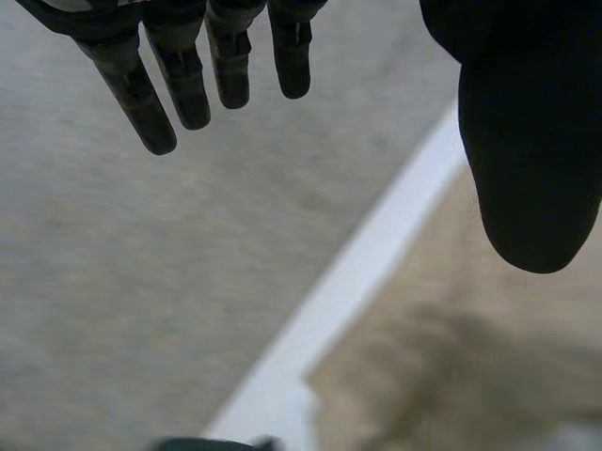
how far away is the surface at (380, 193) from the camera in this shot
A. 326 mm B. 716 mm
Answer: B. 716 mm
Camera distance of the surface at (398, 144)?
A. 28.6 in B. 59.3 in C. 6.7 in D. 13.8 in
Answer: A. 28.6 in
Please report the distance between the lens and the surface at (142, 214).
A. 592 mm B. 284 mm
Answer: A. 592 mm
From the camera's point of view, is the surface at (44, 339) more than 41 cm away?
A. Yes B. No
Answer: A. Yes
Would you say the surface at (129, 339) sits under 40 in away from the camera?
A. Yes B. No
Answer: A. Yes
